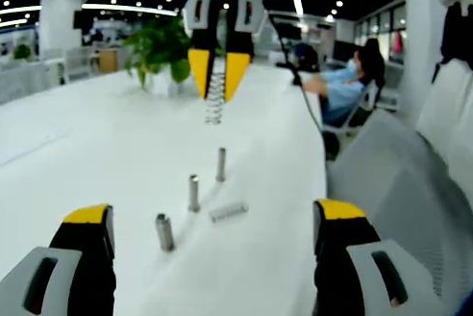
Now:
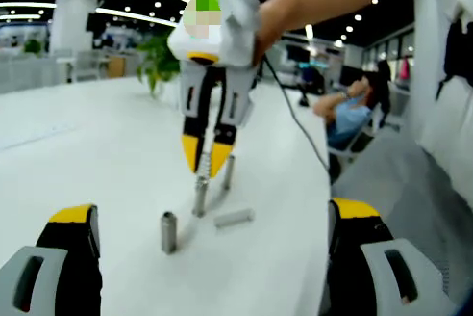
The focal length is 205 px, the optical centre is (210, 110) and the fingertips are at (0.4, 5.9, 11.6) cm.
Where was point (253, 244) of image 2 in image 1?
[249, 237]
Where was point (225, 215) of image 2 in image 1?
[220, 208]
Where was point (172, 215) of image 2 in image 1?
[165, 217]
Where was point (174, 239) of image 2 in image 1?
[171, 238]
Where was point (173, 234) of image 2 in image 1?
[169, 234]
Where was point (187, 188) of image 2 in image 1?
[182, 183]
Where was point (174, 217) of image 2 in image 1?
[167, 218]
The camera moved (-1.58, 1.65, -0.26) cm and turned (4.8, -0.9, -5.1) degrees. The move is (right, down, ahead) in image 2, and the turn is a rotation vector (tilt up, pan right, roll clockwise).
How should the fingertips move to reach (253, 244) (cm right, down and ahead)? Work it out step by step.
In image 1: (249, 237)
Lens distortion: too large to triangulate
Depth ≈ 20.7 cm
Right of the camera ≈ 5.3 cm
Down from the camera ≈ 16.4 cm
From the fingertips = (right, down, depth) - fingertips = (5.3, 16.4, 20.7) - (0.4, 5.9, 11.6) = (4.9, 10.5, 9.1) cm
Is that point where the fingertips would close? no
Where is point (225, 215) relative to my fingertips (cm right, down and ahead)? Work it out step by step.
In image 1: (220, 208)
Lens distortion: too large to triangulate
Depth ≈ 25.7 cm
Right of the camera ≈ 2.1 cm
Down from the camera ≈ 14.5 cm
From the fingertips = (right, down, depth) - fingertips = (2.1, 14.5, 25.7) - (0.4, 5.9, 11.6) = (1.7, 8.6, 14.1) cm
Is that point where the fingertips would close? no
